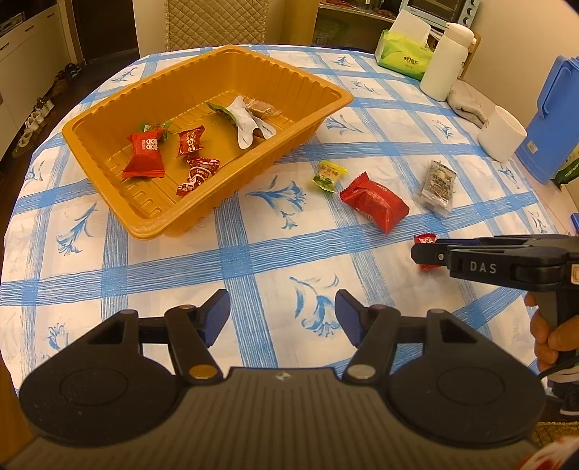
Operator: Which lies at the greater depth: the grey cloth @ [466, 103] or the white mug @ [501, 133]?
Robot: grey cloth
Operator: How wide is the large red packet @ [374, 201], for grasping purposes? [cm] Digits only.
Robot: 3.5
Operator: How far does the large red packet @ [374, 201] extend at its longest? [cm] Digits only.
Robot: 6.2
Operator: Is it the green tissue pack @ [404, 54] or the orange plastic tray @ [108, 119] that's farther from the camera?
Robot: green tissue pack
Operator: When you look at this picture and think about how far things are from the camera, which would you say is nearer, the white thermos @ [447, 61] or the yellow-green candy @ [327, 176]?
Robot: yellow-green candy
